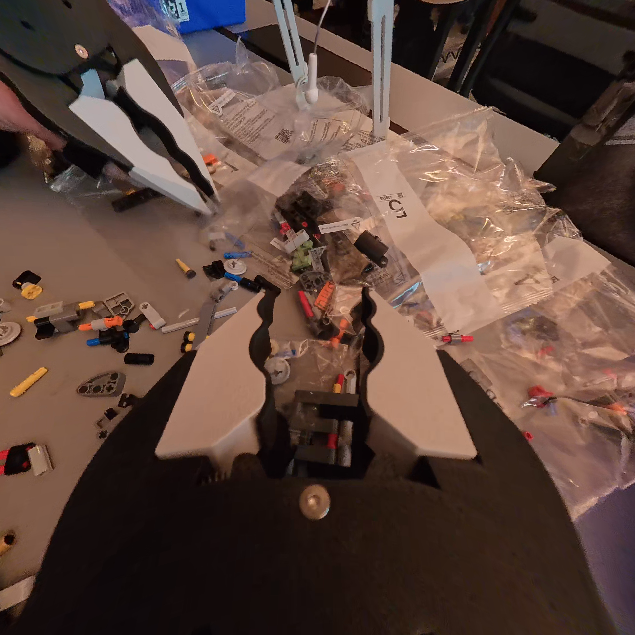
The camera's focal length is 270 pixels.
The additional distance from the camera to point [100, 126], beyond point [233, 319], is 2.7in.
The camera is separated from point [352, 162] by 9.6in.
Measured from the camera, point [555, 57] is 31.4in away.
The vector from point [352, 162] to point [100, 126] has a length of 7.4in.
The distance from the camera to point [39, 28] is 5.9in.
